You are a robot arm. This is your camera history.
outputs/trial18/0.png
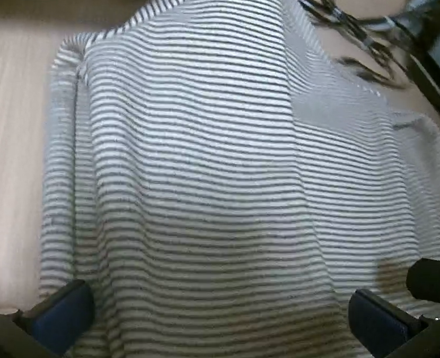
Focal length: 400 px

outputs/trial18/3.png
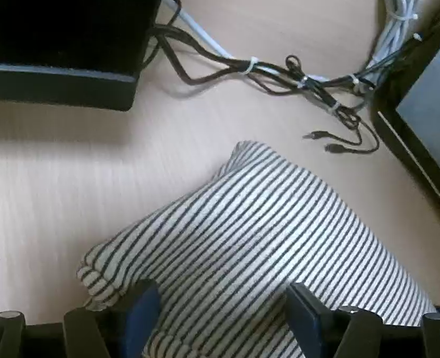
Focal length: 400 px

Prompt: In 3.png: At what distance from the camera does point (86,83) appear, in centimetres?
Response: 14.8

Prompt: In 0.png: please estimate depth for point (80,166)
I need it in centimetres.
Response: 16.9

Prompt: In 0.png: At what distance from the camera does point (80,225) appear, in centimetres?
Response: 15.6

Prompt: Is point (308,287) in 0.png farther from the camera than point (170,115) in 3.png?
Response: No.

